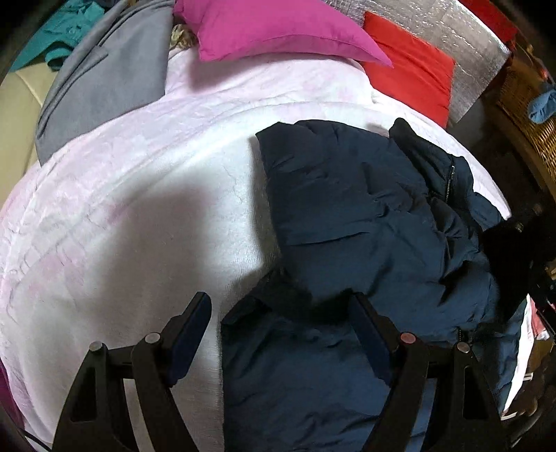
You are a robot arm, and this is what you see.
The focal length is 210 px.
camera-to-pixel (406, 315) distance:
4.6 in
3D distance between pixel (389, 236) and pixel (249, 306):
4.0 in
farther from viewpoint pixel (196, 102) vs pixel (252, 77):
Pixel (252, 77)
